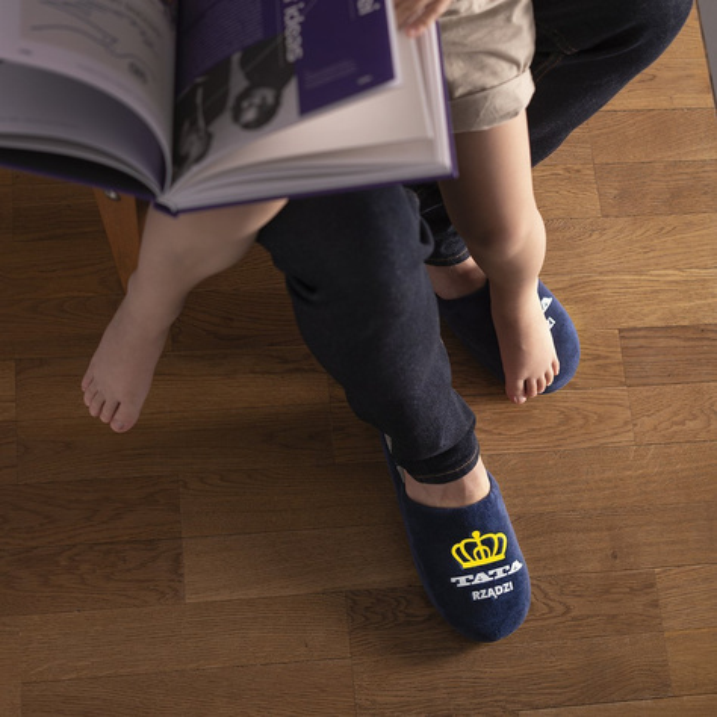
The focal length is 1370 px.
the navy blue slipper at 468,561 or the white book page at 338,127 nearer camera: the white book page
nearest to cam (point 616,133|point 3,584): point 3,584
point 487,218 camera distance: 4.2 ft
estimated depth of point 589,263: 5.3 ft
